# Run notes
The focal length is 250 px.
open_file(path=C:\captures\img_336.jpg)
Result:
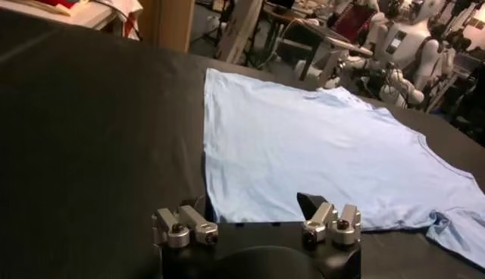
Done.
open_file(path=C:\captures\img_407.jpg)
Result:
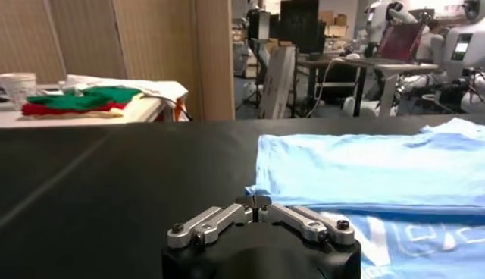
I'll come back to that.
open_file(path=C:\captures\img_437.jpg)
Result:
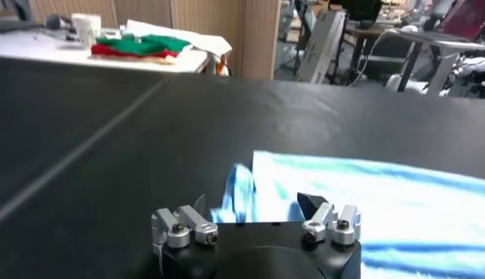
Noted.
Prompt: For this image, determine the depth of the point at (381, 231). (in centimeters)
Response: Approx. 21.5cm.

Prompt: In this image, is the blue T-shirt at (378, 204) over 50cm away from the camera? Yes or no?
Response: No.

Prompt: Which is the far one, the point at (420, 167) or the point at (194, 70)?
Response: The point at (194, 70).

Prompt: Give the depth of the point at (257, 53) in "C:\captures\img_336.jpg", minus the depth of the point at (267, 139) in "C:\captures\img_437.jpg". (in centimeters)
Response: 210.6cm.

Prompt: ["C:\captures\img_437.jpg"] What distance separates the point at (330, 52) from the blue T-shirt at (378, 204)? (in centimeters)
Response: Approx. 230.7cm.

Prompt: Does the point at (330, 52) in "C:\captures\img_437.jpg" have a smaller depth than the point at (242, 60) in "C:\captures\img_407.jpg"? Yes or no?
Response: Yes.

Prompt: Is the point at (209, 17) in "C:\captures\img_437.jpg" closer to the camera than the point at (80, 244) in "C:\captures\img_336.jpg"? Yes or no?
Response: No.

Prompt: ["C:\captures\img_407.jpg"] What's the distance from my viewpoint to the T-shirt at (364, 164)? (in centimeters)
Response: Approx. 36.9cm.

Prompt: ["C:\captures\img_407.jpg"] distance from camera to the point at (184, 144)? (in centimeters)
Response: Approx. 45.1cm.

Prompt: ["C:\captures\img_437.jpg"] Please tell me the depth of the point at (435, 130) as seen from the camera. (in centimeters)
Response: Approx. 41.8cm.

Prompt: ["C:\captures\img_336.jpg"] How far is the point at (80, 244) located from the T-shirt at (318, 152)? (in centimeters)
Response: Approx. 36.3cm.

